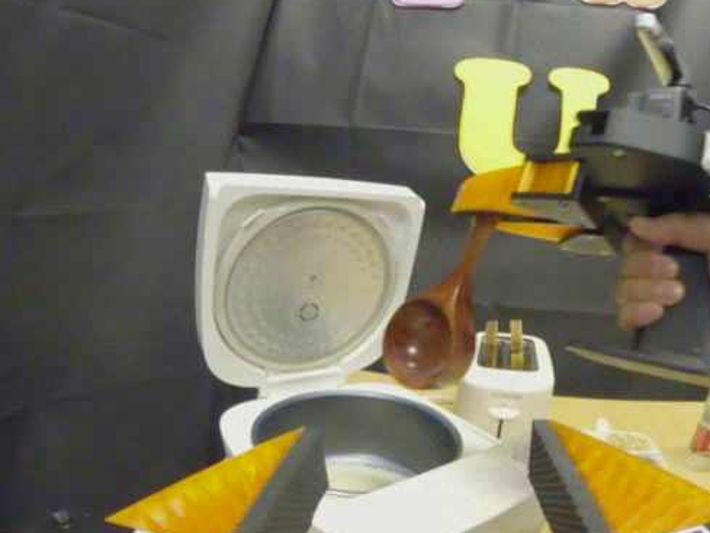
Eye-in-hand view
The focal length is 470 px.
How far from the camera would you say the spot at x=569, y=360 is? around 38.2 in
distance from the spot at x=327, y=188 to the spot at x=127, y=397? around 31.5 in
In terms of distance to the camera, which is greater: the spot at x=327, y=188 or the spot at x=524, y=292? the spot at x=524, y=292
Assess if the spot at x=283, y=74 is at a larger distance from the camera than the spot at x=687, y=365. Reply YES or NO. YES
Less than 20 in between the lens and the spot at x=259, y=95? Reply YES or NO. NO
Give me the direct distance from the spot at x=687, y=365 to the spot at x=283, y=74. around 45.7 in
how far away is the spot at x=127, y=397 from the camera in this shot around 36.3 in
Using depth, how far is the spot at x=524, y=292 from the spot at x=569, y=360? around 8.6 in
